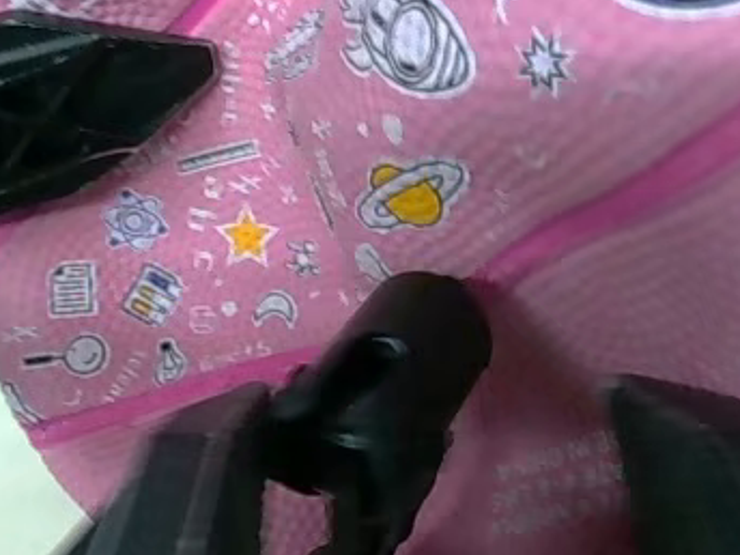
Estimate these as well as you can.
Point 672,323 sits 93 millimeters from the camera.
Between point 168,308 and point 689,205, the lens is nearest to point 689,205.
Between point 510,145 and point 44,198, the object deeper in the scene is point 44,198.
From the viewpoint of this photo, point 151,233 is 134 millimeters away.
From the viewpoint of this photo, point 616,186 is 88 millimeters away.
